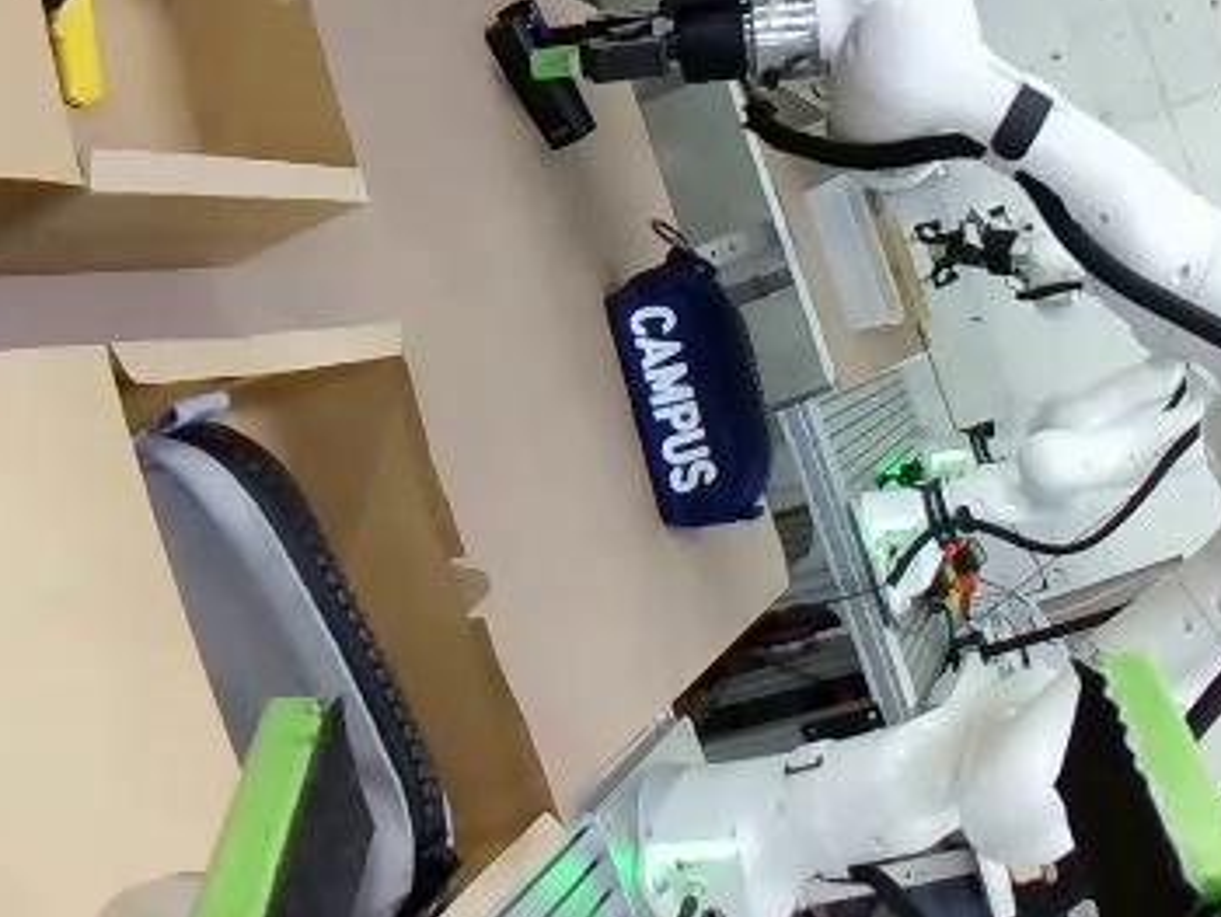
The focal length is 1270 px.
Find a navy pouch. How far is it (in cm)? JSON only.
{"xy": [678, 329], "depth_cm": 102.0}
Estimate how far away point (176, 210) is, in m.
0.457
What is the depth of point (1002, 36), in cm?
327.6
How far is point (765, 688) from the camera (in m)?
2.271
